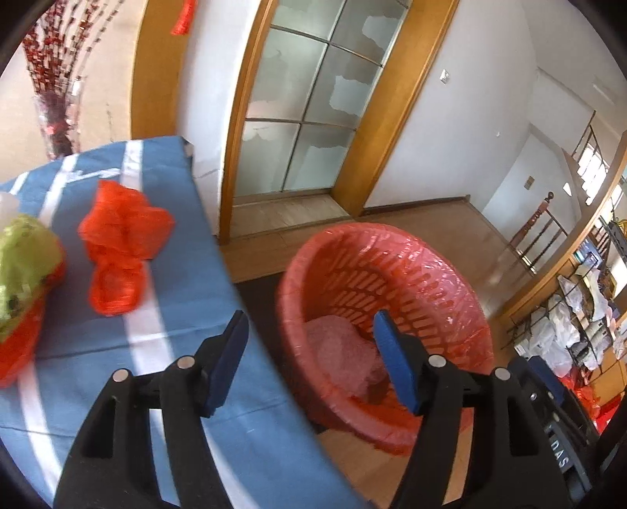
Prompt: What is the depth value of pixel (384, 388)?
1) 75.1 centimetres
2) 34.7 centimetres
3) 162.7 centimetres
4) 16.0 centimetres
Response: 2

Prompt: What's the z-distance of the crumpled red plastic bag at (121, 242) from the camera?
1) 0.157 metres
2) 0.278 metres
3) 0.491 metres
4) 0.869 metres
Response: 1

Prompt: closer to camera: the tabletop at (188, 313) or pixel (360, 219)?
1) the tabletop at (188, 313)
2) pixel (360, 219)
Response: 1

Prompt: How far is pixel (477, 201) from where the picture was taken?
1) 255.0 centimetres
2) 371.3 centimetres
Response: 2

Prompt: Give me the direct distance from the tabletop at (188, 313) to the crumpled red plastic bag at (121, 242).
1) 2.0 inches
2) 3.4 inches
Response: 2

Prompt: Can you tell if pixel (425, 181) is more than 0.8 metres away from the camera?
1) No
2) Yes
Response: 2

